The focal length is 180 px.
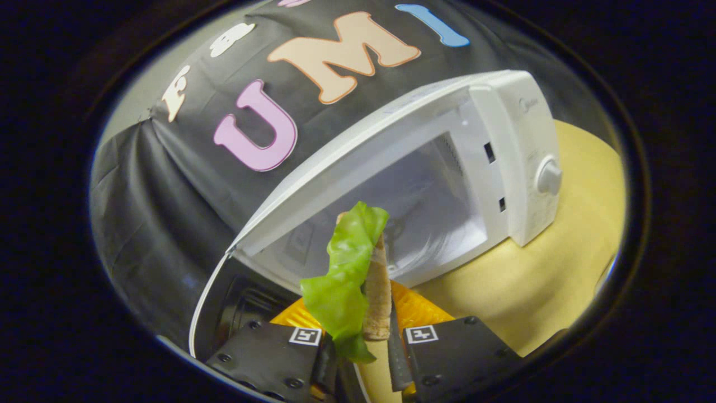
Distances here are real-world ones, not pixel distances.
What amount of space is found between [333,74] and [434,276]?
559 millimetres

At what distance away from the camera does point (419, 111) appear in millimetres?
101

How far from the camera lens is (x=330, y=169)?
0.12m

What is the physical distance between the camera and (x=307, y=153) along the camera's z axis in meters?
0.49

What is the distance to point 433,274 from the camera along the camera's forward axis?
0.24m

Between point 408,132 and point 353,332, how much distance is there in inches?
5.51

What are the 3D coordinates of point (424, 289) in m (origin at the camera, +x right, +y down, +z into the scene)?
(0.104, 0.154, 0.247)

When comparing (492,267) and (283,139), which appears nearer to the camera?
(492,267)

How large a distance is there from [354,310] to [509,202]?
0.629 ft

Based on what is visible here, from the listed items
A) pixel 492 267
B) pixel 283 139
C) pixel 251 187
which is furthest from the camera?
pixel 251 187

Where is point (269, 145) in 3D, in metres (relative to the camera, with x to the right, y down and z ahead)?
(-0.273, -0.206, 0.472)

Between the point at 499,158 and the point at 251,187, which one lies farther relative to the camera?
the point at 251,187

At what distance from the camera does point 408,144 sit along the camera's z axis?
0.377 ft

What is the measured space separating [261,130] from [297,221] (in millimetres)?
470

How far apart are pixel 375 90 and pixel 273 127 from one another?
1.020 ft

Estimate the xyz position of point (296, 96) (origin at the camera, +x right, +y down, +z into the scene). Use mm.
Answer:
(-172, -338, 386)

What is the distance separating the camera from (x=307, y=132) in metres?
0.45

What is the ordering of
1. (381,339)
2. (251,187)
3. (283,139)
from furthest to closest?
(251,187), (283,139), (381,339)

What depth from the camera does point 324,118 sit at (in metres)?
0.43

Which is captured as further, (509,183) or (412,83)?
(412,83)

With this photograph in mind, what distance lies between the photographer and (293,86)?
367mm

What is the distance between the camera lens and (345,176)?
0.13 meters

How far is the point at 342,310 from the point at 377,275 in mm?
40
